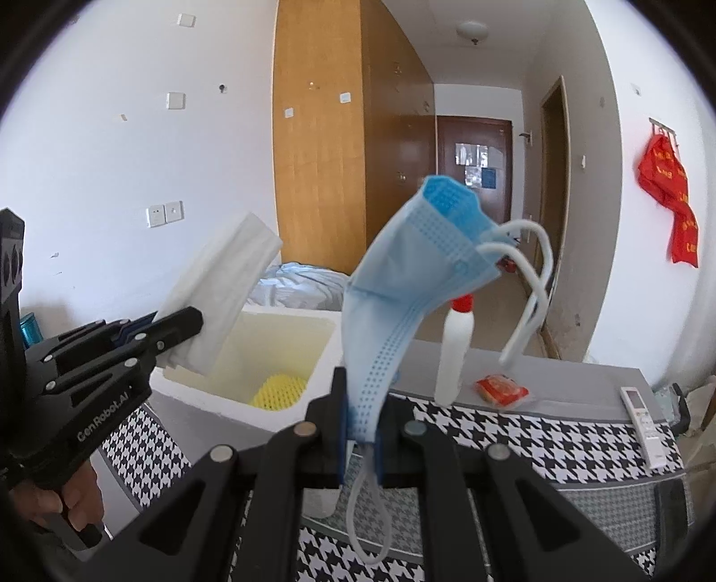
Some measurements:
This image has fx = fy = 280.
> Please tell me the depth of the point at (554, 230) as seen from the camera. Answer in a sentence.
The camera is 2.04 m from the point at (554, 230).
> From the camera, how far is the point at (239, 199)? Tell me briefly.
About 1.28 m.
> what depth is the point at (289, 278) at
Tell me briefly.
1.52 m from the camera.
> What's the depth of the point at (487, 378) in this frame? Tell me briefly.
0.39 m.
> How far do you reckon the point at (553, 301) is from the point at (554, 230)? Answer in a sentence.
That's roughly 0.86 m.
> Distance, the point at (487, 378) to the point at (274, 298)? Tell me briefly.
Close to 1.13 m.
